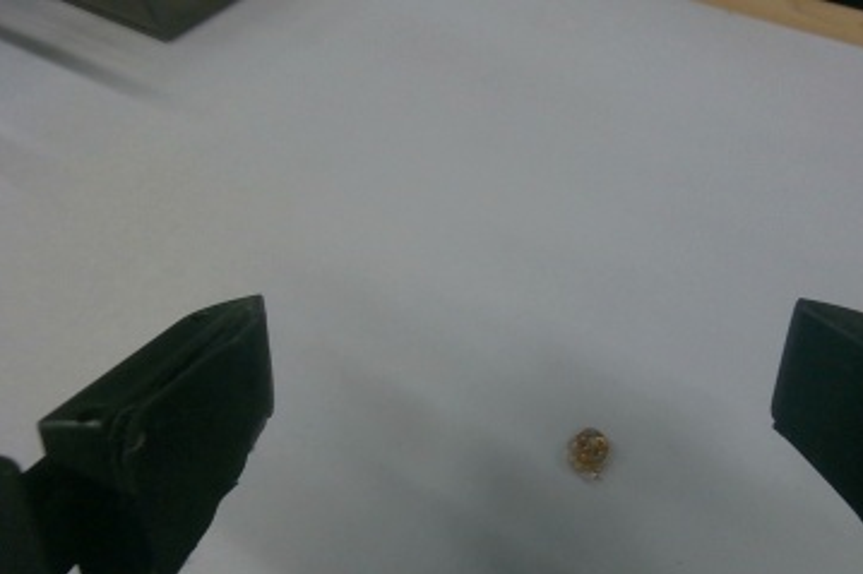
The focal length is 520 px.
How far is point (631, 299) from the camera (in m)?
0.207
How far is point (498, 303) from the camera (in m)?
0.203
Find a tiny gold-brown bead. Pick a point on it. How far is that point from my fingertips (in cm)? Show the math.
Where the fingertips would meet: pixel (509, 318), depth ~ 11.2 cm
Tiny gold-brown bead: pixel (587, 447), depth ~ 16.5 cm
Ahead = object depth - fingertip depth = 16.5 - 11.2 = 5.3 cm
Right of the fingertips ~ 2.9 cm
Down from the fingertips ~ 4.4 cm
Distance = sqrt(ahead**2 + right**2 + down**2) = sqrt(5.3**2 + 2.9**2 + 4.4**2) = 7.5 cm
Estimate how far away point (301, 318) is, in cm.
19.7
